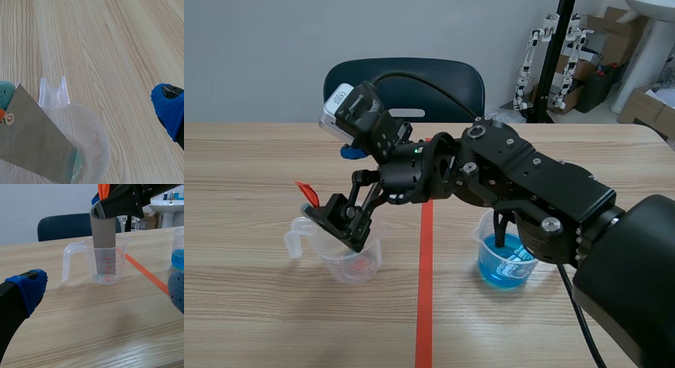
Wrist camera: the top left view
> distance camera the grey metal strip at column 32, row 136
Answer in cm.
That's 12.1 cm.
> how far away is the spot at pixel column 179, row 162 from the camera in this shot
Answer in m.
0.241 m.
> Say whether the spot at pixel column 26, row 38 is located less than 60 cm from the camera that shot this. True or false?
True
